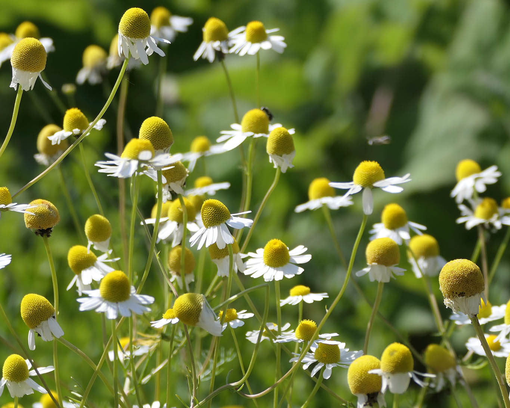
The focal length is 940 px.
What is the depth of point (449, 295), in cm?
19.1
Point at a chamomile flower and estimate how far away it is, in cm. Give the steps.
Location: (369, 182)
Edges: (331, 186), (410, 179)
Span in pixels = sqrt((410 - 331)**2 + (186 - 179)**2) = 79 px
True span ~ 1.9 cm
Distance = focal length * true span / span in pixels = 940 * 1.9 / 79 = 22.6 cm
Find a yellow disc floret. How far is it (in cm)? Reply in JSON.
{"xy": [460, 279], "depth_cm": 18.9}
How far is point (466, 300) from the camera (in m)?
0.190
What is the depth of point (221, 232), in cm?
21.0
